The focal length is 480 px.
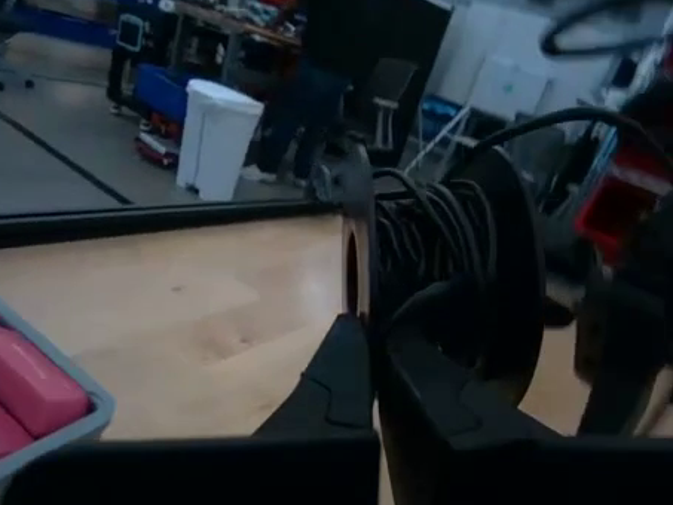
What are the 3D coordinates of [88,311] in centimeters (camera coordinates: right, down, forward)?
(-15.7, 3.7, 30.1)

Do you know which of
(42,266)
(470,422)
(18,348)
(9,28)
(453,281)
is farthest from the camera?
(9,28)

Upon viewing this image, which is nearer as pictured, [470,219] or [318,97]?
[470,219]

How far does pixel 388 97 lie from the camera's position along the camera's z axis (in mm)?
3800

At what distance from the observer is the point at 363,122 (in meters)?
3.903

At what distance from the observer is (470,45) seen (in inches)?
185.27

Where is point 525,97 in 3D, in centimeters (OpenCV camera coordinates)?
(182.1, -149.8, 464.3)

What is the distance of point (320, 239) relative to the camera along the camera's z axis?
54.6cm

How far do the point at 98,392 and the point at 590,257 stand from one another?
0.711ft

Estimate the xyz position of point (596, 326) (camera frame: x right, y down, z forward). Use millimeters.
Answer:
(95, 27, 174)

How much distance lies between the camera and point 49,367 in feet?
0.695

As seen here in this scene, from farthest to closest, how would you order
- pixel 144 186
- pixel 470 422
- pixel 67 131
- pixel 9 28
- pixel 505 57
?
pixel 505 57, pixel 9 28, pixel 67 131, pixel 144 186, pixel 470 422

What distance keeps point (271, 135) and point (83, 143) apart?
4.066 ft

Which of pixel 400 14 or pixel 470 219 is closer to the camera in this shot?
pixel 470 219

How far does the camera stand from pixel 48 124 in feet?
10.670

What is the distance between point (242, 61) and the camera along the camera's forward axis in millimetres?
3589

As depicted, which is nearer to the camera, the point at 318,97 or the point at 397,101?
the point at 318,97

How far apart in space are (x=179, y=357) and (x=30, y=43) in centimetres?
546.5

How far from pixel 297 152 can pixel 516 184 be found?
354.4cm

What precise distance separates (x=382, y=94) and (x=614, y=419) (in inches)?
152.20

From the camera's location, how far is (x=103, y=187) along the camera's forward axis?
8.369 feet

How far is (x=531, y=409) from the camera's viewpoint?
0.362 metres

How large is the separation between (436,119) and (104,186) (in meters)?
3.445
